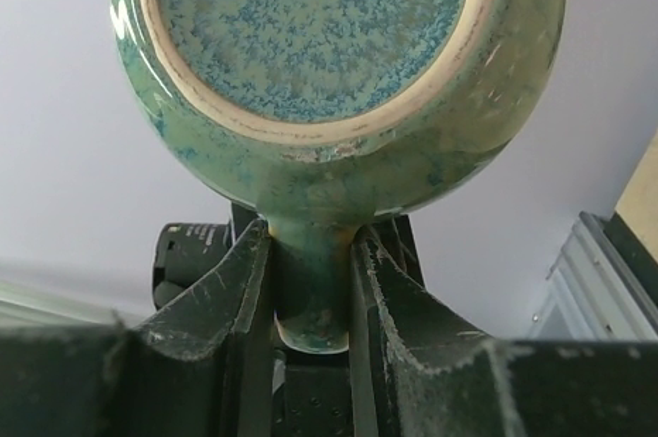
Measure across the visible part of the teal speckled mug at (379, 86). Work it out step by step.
True span ≈ 8.2 cm
Opposite edges: (133, 86), (544, 86)
Span in pixels = 544 - 133 = 411 px
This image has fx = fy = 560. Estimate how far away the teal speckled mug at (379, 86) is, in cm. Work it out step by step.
Depth = focal length · true span / span in pixels = 560 · 8.2 / 411 = 11.2 cm
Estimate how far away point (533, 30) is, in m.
0.10
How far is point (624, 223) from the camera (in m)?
0.56
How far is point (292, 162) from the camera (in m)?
0.10
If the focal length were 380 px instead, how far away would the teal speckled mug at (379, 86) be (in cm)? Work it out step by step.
Depth = focal length · true span / span in pixels = 380 · 8.2 / 411 = 7.6 cm
